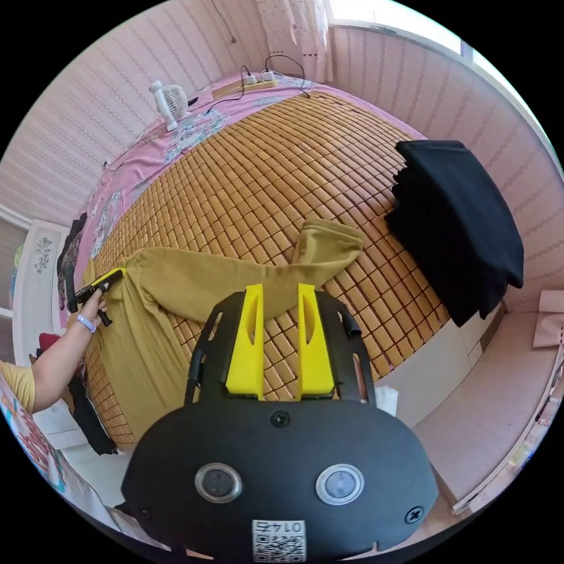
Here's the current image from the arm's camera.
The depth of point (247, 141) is 0.393 m.
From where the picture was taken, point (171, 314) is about 0.323 m away.
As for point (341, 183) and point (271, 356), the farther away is point (341, 183).
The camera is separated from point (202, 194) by 0.372 m.
